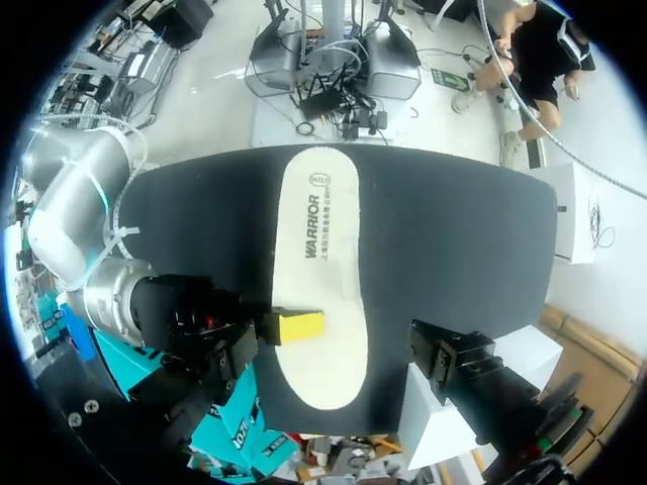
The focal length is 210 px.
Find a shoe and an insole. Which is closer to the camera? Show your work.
Shoe: at (463, 100), depth ~ 87.4 cm
Insole: at (317, 231), depth ~ 17.6 cm
Compare the depths: 17.6 < 87.4
Closer to the camera: insole
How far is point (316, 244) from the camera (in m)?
0.176
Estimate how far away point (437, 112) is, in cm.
93.9
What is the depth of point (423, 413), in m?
0.257
